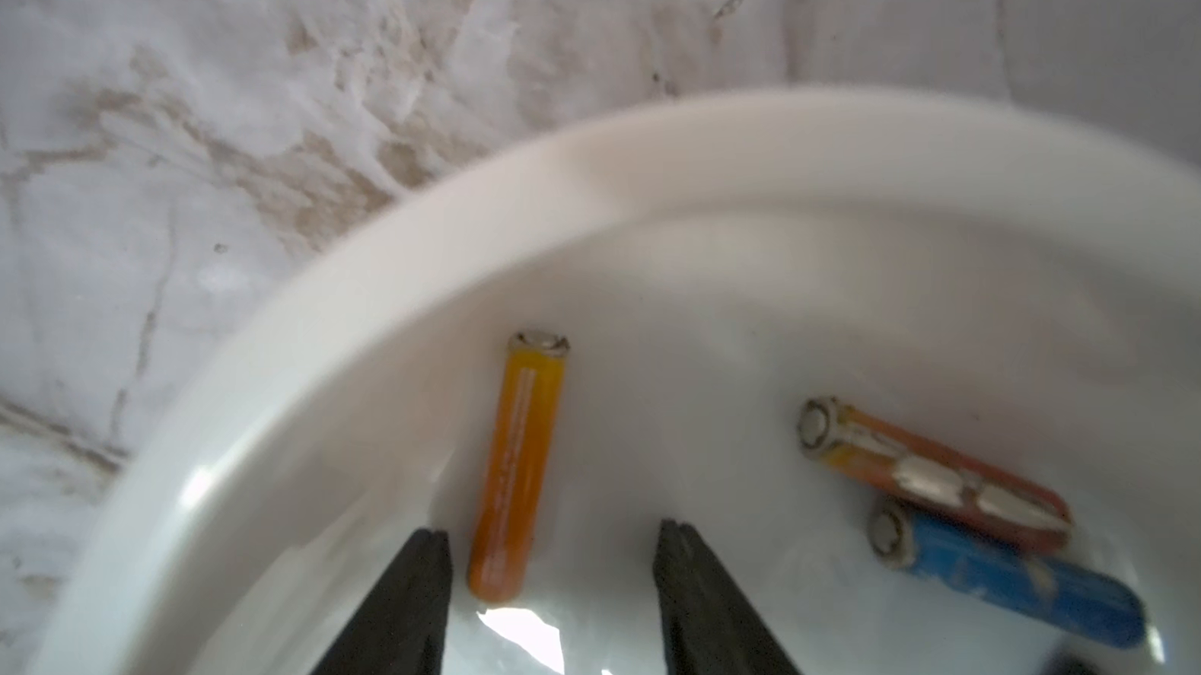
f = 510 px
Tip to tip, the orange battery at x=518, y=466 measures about 1.9 inches.
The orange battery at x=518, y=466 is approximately 0.4 inches in width.
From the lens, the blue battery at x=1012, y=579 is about 3.3 inches away.
